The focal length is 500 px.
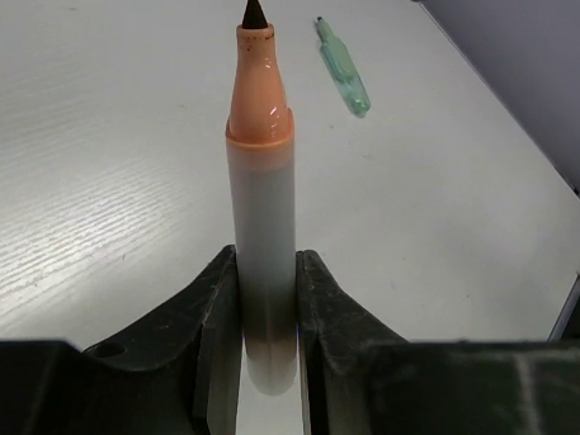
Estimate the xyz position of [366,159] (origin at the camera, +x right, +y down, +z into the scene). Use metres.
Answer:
(0.069, -0.053, 0.450)

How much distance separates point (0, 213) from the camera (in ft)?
0.891

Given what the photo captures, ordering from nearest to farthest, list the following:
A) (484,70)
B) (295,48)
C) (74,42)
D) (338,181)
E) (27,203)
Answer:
(27,203) → (74,42) → (338,181) → (295,48) → (484,70)

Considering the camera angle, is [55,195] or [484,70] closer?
[55,195]

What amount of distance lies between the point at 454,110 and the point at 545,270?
201 mm

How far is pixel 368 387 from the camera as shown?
0.033 m

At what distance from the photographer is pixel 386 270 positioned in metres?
0.401

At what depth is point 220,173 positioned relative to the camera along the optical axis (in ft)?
1.178

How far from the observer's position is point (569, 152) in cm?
67.0

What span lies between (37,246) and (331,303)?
22.9cm

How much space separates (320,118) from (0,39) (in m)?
0.251

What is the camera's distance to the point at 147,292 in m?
0.294

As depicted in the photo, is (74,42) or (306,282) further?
(74,42)

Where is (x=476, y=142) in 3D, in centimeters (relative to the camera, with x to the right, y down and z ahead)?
(21.3, -8.6, 56.3)

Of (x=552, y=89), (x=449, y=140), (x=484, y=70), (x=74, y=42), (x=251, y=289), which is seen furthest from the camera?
(x=484, y=70)

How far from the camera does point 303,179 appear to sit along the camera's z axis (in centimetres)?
39.9

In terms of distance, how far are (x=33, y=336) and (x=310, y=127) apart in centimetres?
27.0

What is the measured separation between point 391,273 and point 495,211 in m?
0.186

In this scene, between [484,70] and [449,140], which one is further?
[484,70]

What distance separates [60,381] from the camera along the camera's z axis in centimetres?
3.4

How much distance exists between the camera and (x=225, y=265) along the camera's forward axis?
12.2 cm

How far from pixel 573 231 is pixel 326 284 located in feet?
1.898

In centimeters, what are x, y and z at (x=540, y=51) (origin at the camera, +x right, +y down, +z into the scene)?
(32.7, -21.7, 63.7)
